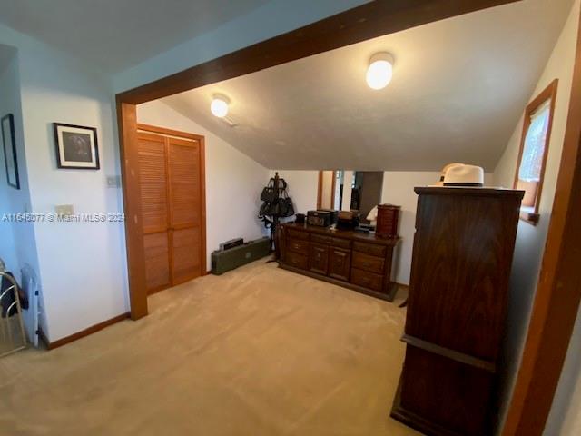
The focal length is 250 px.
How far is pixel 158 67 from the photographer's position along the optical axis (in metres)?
1.81

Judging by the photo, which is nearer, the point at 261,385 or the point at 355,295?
the point at 261,385

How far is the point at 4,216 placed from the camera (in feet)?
8.42

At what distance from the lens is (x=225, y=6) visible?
1226 millimetres

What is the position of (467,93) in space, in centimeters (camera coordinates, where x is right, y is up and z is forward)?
(124, 88, 178)

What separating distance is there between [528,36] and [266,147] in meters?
2.72

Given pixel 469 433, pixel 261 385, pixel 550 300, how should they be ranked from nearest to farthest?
1. pixel 550 300
2. pixel 469 433
3. pixel 261 385

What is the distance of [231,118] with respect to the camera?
2938mm

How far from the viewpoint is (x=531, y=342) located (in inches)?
32.9

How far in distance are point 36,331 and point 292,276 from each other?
263 centimetres

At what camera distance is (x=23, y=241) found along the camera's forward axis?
221 centimetres

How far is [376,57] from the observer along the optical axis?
1.63 m

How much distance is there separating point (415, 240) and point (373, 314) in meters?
1.59

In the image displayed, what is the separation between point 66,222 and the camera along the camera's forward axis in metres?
2.05

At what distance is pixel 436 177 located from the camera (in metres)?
3.03

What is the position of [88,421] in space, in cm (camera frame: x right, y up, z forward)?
(-117, -118, 147)

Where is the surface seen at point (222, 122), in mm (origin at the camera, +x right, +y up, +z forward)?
(-815, 1154, 3062)

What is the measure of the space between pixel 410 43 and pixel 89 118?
2.47 metres

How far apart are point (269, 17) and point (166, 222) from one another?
8.43ft

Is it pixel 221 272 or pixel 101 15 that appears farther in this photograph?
pixel 221 272

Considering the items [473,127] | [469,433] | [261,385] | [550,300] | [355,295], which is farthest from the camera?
[355,295]

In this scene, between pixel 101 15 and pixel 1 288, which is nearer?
pixel 101 15

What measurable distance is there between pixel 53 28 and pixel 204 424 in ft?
8.59
